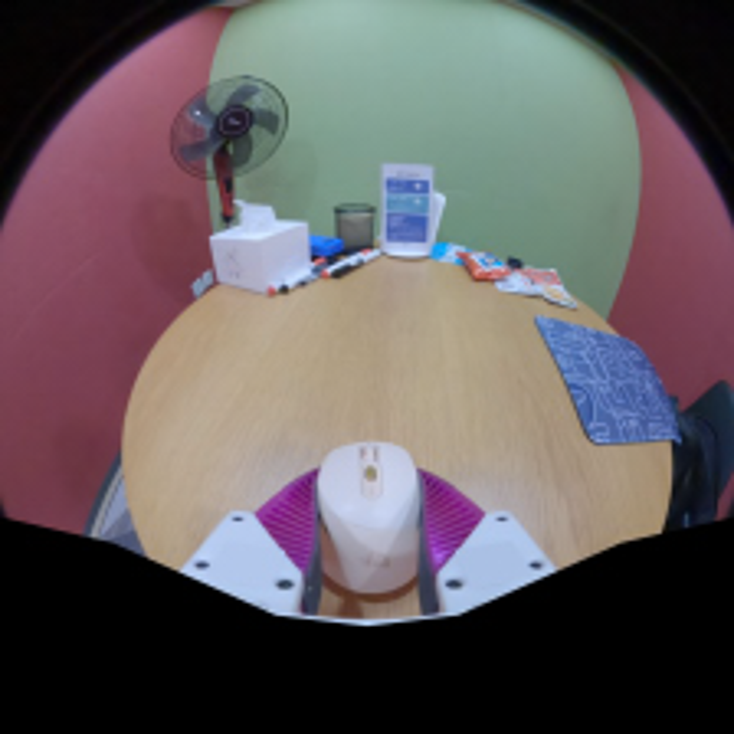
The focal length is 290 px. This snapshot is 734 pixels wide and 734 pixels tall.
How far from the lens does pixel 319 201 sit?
1200 mm

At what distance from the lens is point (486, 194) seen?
3.473 ft

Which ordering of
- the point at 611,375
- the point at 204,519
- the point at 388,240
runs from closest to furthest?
the point at 204,519 → the point at 611,375 → the point at 388,240

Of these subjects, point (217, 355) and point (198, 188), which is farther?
point (198, 188)

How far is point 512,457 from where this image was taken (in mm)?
218

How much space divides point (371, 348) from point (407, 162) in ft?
3.744

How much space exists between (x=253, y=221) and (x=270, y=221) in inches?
1.12

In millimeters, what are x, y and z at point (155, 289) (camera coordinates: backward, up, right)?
(-1006, 348, -969)

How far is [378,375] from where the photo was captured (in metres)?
0.293

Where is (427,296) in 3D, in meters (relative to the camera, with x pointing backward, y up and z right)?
(-0.430, 0.108, 0.093)

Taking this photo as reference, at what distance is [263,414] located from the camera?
9.81 inches

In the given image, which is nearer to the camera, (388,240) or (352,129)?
(388,240)

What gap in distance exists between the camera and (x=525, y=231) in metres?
1.125

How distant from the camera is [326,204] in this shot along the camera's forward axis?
1.211 meters

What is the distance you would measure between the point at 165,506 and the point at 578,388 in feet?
1.454

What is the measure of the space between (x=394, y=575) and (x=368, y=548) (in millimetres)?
30

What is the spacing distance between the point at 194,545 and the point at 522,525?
0.245 meters

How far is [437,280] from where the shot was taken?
486mm

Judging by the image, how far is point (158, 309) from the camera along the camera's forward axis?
1059 mm

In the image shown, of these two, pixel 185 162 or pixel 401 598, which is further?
pixel 185 162

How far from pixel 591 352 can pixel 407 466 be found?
0.385 m

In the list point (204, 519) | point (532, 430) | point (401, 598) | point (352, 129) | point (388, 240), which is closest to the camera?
point (401, 598)

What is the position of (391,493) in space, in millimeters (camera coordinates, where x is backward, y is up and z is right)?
(-120, -57, 11)
